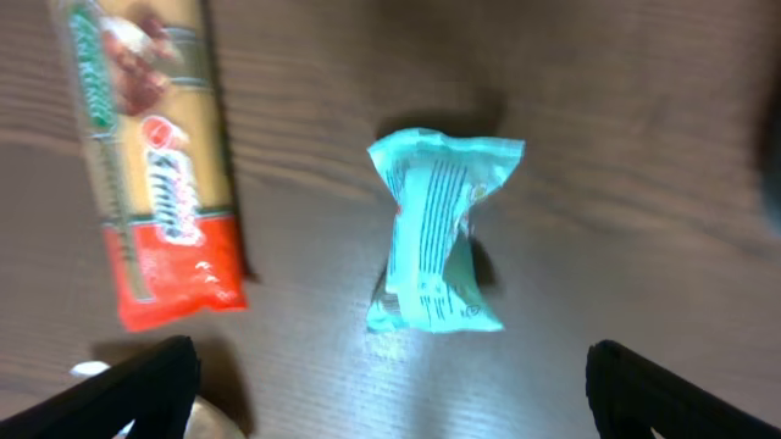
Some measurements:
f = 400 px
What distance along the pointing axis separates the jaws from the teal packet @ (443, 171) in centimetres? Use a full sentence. Counting only the direction the gripper points, the teal packet is ahead of the jaw tips by 12.5 cm.
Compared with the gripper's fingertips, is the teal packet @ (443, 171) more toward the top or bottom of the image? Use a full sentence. The teal packet @ (443, 171) is closer to the top edge than the gripper's fingertips.
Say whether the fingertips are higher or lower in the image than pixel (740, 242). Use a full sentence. In the image, the fingertips appear lower than pixel (740, 242).
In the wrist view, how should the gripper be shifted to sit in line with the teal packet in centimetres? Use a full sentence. Getting the TCP in line with the teal packet takes 2.7 cm to the right and 0.4 cm up.
